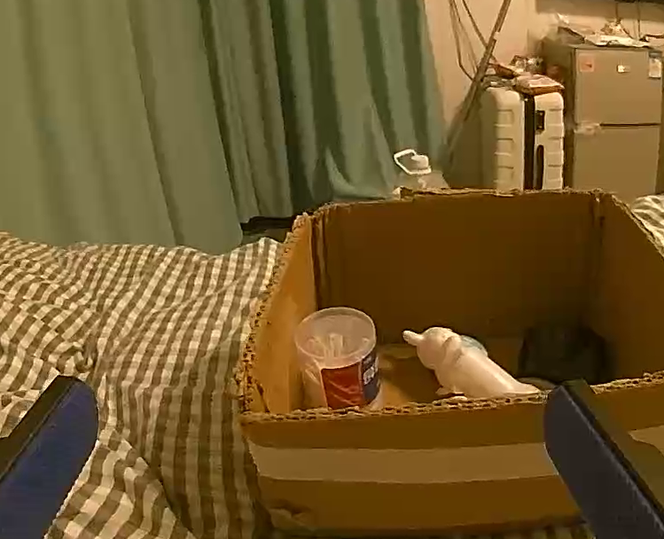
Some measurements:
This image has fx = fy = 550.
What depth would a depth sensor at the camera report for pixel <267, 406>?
About 0.32 meters.

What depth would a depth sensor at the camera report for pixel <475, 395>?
About 0.38 meters.

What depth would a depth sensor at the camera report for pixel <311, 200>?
About 2.42 meters.

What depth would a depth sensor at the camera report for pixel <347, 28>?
About 2.07 meters.

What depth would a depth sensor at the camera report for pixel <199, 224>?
About 1.92 meters.

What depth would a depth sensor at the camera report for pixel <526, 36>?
About 2.06 meters.

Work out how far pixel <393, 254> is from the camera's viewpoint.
Depth: 0.47 meters.

